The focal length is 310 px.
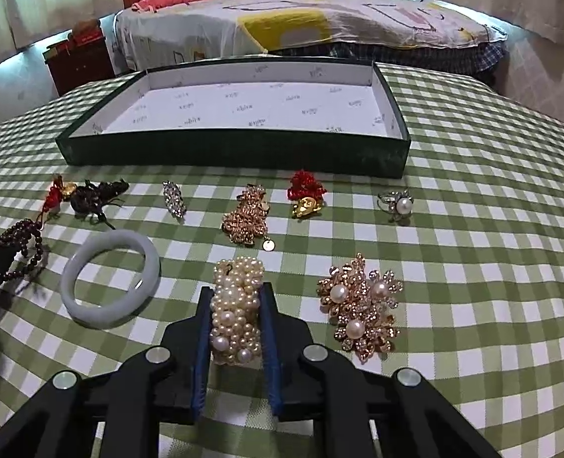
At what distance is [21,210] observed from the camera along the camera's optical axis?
220 mm

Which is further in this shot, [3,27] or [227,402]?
[3,27]

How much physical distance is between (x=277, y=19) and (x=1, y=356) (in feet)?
2.250

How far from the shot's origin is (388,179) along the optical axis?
0.228m

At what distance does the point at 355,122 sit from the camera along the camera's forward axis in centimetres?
29.0

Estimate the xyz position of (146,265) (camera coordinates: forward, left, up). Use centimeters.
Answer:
(16.5, 7.8, -2.2)

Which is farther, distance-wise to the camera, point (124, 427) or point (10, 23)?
point (10, 23)

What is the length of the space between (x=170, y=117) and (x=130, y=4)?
2.336m

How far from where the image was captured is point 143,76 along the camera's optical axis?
38.2cm

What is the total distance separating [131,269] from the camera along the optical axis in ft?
0.568

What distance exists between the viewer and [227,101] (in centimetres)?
34.0

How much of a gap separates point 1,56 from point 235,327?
2.635m

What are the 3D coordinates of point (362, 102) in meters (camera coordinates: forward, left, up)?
(0.325, -0.097, 0.143)

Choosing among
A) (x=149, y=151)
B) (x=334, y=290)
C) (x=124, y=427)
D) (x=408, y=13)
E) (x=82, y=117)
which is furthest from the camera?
(x=408, y=13)

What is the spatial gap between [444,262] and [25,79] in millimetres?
2774

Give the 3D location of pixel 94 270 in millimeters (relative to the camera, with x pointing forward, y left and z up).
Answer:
(172, 121, -28)

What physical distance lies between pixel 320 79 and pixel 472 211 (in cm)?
26.5

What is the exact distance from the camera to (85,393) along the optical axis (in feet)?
0.185

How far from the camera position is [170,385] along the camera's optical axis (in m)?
0.065

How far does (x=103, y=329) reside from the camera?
143 millimetres

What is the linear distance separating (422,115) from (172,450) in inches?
14.61

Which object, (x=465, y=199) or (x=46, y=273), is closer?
(x=46, y=273)

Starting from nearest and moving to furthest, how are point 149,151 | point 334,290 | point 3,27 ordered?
point 334,290
point 149,151
point 3,27
